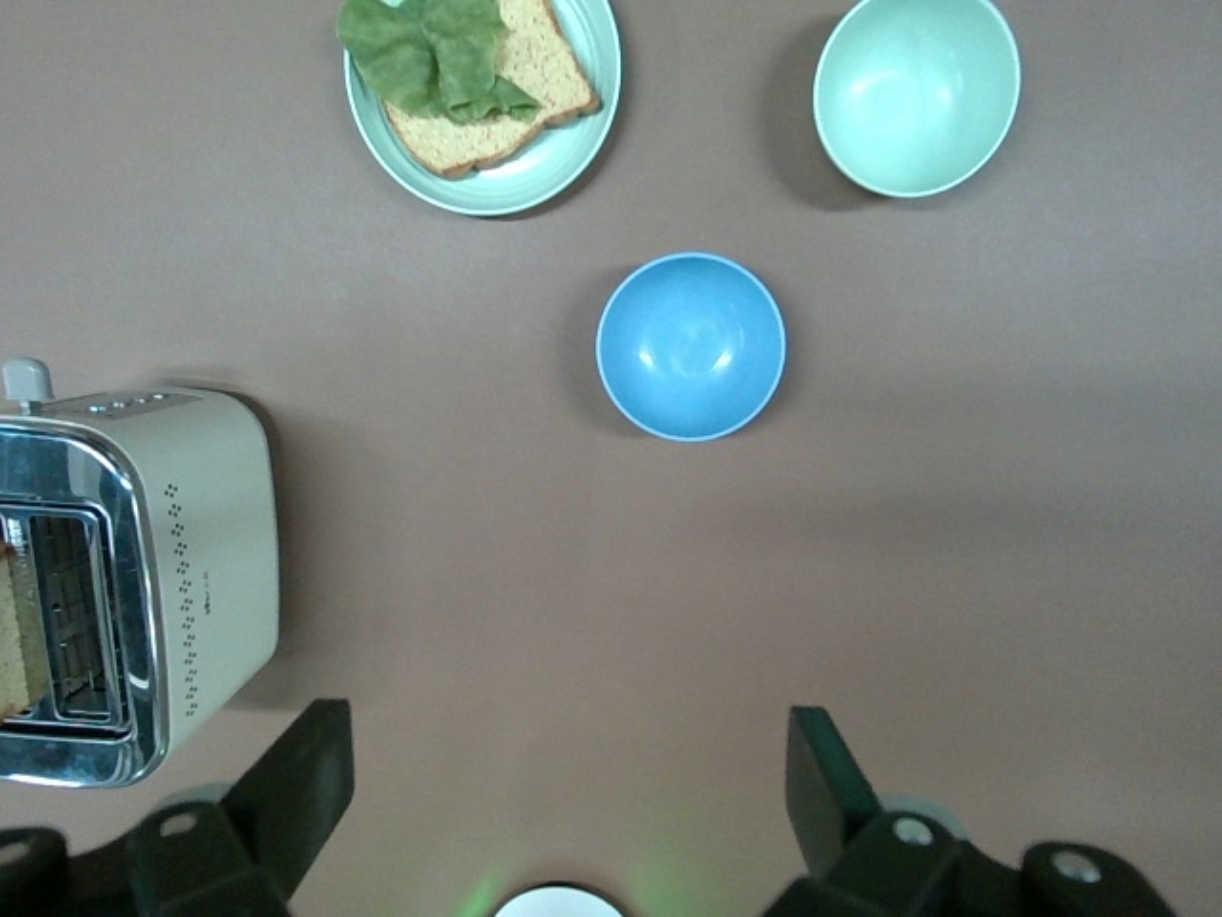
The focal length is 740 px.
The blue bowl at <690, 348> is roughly 14 centimeters across.
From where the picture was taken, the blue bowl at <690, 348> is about 57 centimeters away.
